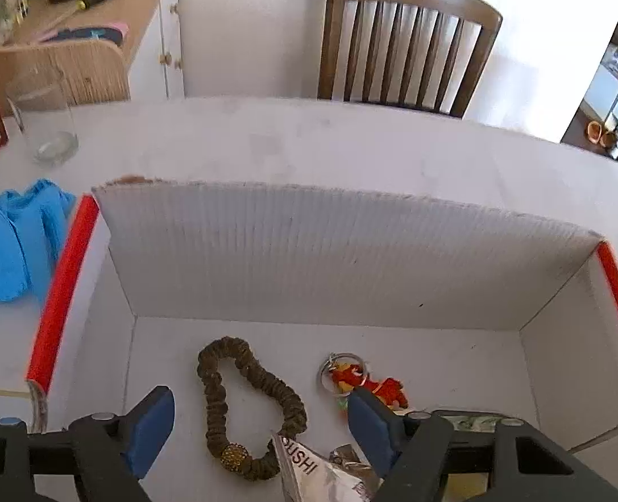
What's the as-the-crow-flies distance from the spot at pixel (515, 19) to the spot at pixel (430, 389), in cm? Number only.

116.8

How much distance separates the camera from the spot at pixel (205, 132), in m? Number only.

0.383

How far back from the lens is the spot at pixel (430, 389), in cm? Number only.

25.1

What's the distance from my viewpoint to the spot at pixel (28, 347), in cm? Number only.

22.8

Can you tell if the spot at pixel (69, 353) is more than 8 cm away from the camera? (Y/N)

Y

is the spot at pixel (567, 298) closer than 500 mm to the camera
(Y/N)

Y

